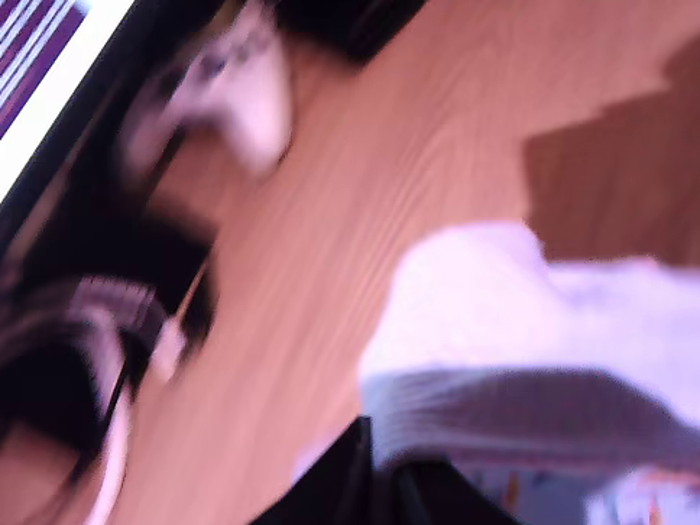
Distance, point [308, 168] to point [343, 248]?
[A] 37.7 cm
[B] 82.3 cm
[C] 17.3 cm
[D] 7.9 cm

[D]

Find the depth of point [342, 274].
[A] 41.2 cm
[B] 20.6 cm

[A]

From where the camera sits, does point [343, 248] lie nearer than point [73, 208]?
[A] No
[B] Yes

[B]

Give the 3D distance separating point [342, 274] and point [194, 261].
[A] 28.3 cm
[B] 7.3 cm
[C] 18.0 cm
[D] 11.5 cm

[D]

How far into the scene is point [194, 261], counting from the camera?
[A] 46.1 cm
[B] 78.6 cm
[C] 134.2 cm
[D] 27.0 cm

[A]

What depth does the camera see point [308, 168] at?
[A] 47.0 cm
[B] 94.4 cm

[A]

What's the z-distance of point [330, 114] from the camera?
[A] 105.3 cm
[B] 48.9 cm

[B]

